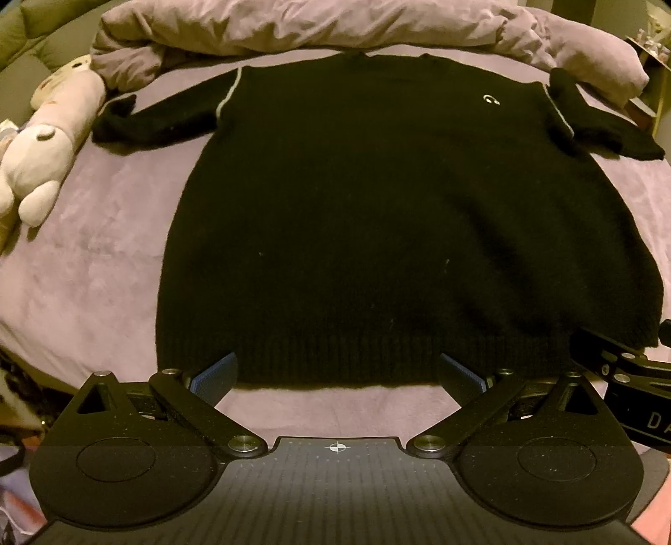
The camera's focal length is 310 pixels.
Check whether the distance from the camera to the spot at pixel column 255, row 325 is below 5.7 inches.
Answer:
no
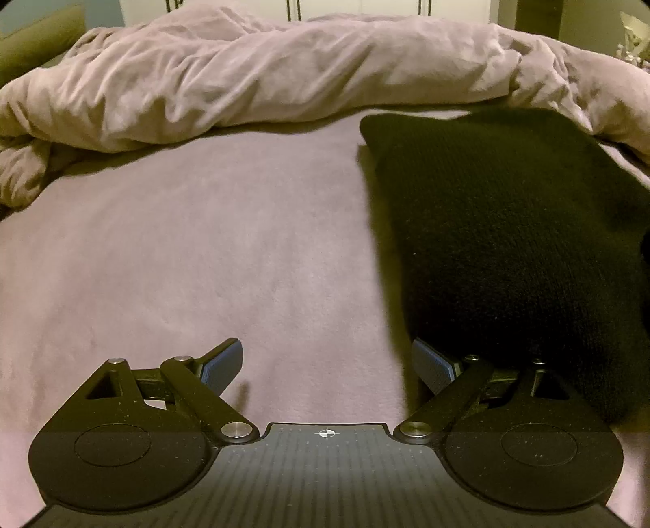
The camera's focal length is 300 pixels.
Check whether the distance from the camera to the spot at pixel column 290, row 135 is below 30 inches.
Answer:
yes
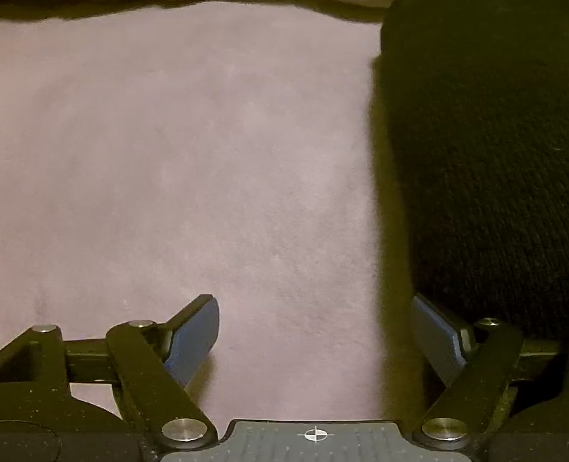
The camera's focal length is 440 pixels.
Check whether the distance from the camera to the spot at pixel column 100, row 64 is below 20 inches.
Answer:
yes
